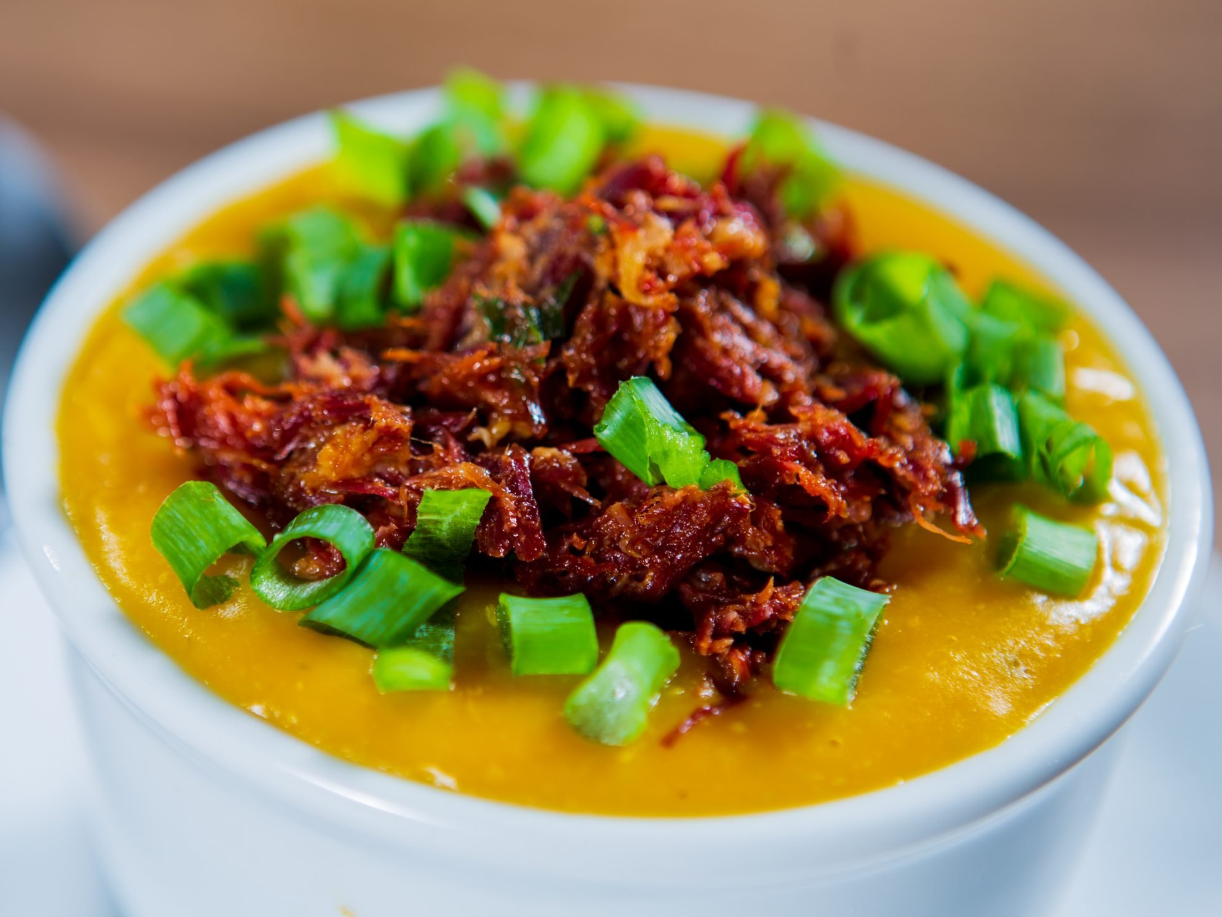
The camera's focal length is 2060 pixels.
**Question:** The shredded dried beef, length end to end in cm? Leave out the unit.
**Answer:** 6

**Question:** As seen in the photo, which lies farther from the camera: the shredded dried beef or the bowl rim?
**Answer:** shredded dried beef

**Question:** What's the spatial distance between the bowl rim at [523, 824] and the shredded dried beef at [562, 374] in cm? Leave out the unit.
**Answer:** 4

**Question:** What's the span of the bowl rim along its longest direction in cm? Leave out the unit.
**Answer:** 8

